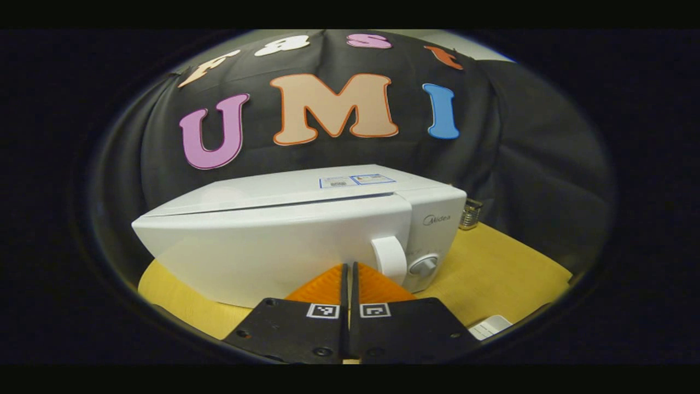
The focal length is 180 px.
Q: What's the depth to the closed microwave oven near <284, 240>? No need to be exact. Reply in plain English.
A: Approximately 13 centimetres.
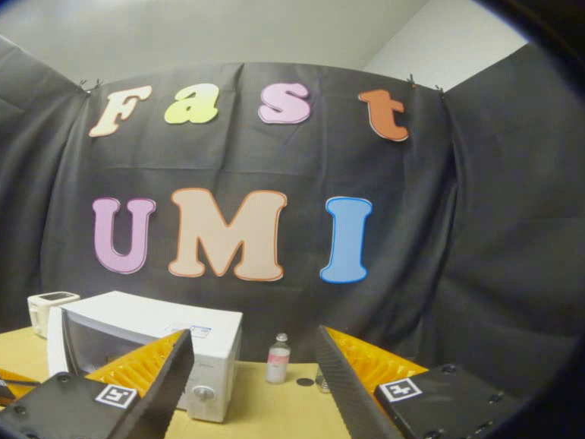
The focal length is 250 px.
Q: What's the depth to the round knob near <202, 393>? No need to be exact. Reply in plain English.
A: Approximately 32 centimetres.
